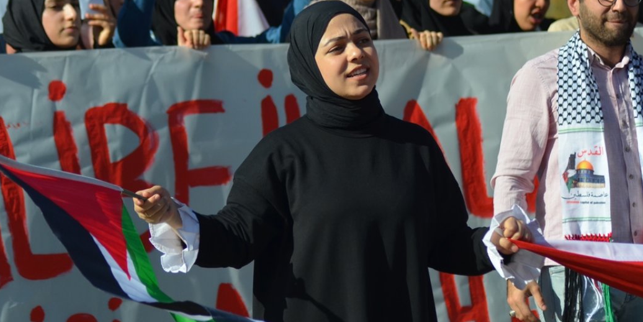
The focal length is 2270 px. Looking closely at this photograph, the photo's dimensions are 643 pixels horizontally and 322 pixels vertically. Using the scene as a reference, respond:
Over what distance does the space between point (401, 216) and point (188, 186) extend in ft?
10.9

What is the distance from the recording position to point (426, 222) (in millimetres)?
5842

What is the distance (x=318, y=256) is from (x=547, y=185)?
1.70 metres

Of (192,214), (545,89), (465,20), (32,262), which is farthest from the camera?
(465,20)

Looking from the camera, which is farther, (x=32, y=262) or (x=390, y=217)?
(x=32, y=262)

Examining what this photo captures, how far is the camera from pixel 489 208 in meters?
9.54

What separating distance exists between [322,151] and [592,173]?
4.75ft

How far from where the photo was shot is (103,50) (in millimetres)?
8909

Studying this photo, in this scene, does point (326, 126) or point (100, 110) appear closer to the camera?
point (326, 126)

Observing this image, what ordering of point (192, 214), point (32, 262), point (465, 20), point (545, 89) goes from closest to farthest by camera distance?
point (192, 214)
point (545, 89)
point (32, 262)
point (465, 20)

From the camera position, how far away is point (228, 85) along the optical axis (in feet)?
30.1

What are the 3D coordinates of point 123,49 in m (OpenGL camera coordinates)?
(-0.78, 0.44, -8.99)

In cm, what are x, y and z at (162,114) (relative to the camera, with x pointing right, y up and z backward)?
(-63, 19, -899)

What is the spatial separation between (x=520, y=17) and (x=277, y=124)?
2.87m

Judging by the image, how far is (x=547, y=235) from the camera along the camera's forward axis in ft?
23.6

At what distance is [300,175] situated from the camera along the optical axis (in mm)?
5758

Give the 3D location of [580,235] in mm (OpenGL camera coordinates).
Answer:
(794, -229, -6954)

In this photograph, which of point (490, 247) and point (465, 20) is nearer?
point (490, 247)

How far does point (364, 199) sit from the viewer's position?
18.8 feet

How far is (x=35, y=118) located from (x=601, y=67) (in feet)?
8.02

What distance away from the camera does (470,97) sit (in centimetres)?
967

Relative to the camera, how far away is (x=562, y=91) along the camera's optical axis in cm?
706

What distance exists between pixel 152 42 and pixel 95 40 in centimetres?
80
